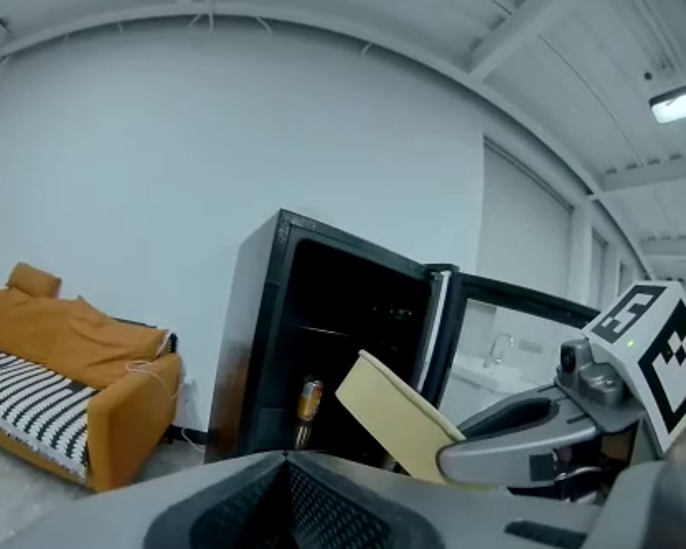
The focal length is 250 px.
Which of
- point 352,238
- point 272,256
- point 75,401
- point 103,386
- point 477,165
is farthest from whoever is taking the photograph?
point 477,165

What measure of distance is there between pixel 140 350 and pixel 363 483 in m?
1.182

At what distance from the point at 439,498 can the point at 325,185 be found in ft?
4.459

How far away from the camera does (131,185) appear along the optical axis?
3.309 ft

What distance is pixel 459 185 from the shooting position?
1637mm

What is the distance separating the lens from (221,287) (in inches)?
43.88

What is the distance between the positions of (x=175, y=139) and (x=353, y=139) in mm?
950

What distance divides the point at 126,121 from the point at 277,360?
1580 millimetres

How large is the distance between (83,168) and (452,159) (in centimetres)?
221.9

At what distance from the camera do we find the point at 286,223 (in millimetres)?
359

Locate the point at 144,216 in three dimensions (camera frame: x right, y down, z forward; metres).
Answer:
(-0.963, -0.344, 1.018)

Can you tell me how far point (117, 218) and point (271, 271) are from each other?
1242 millimetres

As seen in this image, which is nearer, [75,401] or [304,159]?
[75,401]

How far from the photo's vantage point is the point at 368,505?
0.052 metres

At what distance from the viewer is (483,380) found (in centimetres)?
51.5

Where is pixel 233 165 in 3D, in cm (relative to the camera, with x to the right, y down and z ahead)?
(-52.2, -57.3, 117.3)

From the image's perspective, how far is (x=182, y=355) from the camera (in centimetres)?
102.3

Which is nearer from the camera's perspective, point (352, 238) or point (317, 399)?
point (352, 238)

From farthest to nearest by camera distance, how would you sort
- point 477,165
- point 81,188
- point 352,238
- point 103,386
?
point 477,165 → point 81,188 → point 103,386 → point 352,238

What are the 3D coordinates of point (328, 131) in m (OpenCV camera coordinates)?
(-0.049, -0.791, 1.347)

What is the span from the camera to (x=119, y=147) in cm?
100.2

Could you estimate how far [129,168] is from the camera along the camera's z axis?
1012 mm

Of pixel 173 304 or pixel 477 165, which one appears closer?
pixel 173 304
